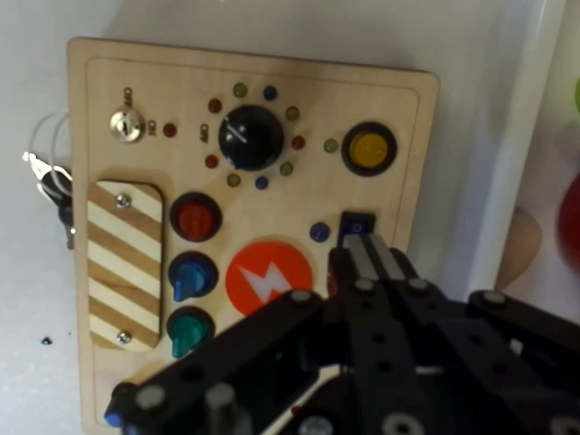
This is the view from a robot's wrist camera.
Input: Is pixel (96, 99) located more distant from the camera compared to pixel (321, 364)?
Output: yes
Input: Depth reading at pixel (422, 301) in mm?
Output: about 123mm
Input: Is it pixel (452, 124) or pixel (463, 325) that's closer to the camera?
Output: pixel (463, 325)
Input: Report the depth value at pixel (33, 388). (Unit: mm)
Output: about 257mm
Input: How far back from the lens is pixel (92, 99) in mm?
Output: about 178mm
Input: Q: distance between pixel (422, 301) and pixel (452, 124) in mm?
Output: about 119mm
